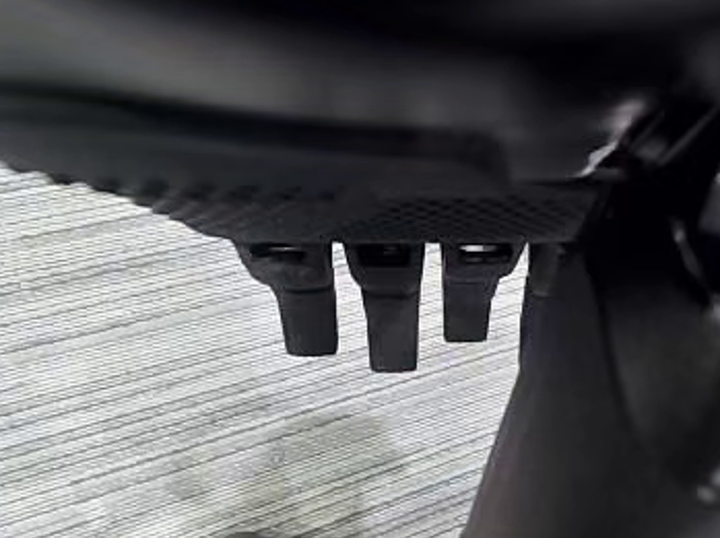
**Range to the point at column 417, row 225, in inches?**
Looks like 3.7 inches.

**The point at column 659, row 503 or the point at column 277, row 429: which one is farther away from the camera?**
That would be the point at column 277, row 429.

**The point at column 314, row 528: less than 30 inches from camera? (Y/N)**
Y

**Say how far the point at column 659, row 503 is from the point at column 508, row 464. Report lengths in inches.**
Just about 1.0 inches.

**Give the 3D distance separating the point at column 417, row 225 and the point at column 494, row 359. Report lengths in inches.**
About 22.5 inches apart.

**If I'm looking through this camera, how far away is the point at column 494, row 359, in inches?**
I'd estimate 25.2 inches.

**Camera distance of the point at column 508, row 464, in inches?**
Roughly 3.4 inches.

**Depth to the point at column 706, row 479, please. Report lengths in inches.**
It's 2.4 inches away.

